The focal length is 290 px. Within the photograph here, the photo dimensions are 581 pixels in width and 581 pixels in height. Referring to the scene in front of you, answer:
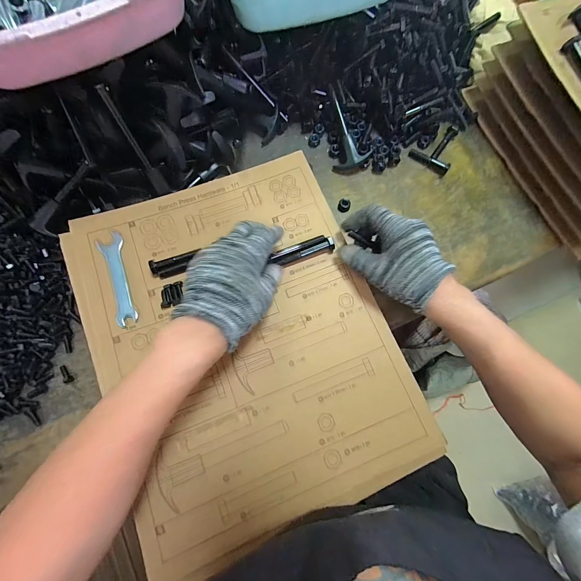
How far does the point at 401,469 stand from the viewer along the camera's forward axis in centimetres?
29.3

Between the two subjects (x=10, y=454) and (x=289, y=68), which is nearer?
(x=10, y=454)

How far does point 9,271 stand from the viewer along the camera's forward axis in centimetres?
32.5

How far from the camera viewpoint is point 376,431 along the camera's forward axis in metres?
0.301

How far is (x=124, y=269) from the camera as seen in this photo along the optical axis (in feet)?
1.099

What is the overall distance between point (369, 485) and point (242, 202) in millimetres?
344

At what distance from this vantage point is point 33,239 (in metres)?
0.347

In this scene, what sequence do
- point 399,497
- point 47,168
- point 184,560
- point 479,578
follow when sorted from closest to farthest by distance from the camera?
point 479,578, point 184,560, point 399,497, point 47,168

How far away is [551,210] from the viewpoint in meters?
0.400

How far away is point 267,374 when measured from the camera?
1.028 ft

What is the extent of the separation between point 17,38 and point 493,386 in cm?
50.4

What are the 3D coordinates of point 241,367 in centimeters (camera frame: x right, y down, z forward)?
(-5.2, 8.3, 31.3)

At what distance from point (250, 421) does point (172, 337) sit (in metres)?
0.131

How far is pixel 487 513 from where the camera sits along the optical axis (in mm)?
1027

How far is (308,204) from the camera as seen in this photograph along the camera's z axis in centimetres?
36.8

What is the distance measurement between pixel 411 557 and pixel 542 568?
84 mm

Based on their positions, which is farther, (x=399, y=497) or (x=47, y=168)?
(x=47, y=168)

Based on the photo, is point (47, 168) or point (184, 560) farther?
point (47, 168)

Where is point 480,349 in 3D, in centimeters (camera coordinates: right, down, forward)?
(18.1, 5.7, 27.9)

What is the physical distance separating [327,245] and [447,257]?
0.176 metres

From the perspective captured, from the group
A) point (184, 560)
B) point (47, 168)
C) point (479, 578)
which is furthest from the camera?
point (47, 168)

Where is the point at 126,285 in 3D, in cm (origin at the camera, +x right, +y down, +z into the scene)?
(-18.5, -0.5, 32.9)

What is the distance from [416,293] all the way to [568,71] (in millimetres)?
330
